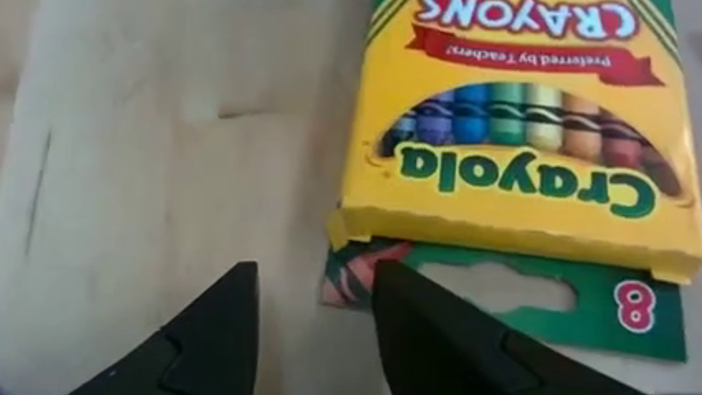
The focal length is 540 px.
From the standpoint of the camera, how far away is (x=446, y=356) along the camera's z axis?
0.251ft

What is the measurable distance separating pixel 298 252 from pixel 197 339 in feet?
0.163

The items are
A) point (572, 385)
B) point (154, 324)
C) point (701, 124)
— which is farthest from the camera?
point (701, 124)

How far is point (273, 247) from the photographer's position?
0.118 meters

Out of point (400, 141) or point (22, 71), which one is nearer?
point (400, 141)

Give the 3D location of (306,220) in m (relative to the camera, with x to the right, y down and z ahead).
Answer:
(-0.010, 0.005, 0.121)

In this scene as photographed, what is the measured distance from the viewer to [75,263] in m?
0.114

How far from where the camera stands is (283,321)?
0.110 m

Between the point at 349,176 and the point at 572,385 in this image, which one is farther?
the point at 349,176

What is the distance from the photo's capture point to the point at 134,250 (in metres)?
0.116

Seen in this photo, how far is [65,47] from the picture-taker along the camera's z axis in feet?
0.472

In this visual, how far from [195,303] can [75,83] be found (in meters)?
0.089

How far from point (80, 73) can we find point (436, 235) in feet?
0.341

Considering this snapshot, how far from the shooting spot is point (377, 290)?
0.107m

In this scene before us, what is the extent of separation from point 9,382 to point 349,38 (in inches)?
4.56

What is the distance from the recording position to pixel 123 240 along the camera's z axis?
4.61 inches

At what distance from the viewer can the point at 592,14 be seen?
0.438ft

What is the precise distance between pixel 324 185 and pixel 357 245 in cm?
1.7

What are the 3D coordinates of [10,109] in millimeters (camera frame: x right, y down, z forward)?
(-91, -24, 133)

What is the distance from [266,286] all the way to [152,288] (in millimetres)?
25

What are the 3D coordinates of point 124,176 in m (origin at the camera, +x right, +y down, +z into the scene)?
(-0.055, -0.005, 0.125)

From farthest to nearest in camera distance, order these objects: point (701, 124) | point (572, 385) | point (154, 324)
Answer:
point (701, 124) > point (154, 324) > point (572, 385)
